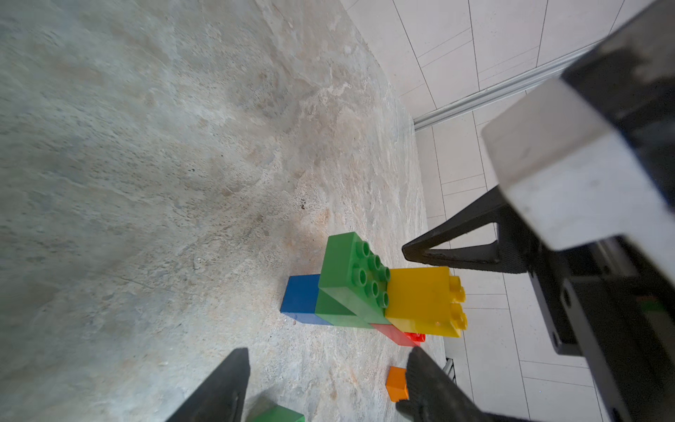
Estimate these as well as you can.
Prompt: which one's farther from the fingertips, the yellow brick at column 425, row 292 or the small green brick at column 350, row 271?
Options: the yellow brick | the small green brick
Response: the yellow brick

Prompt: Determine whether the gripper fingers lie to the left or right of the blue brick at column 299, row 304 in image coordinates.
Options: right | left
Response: right

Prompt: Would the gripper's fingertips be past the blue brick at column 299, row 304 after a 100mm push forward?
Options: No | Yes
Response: Yes

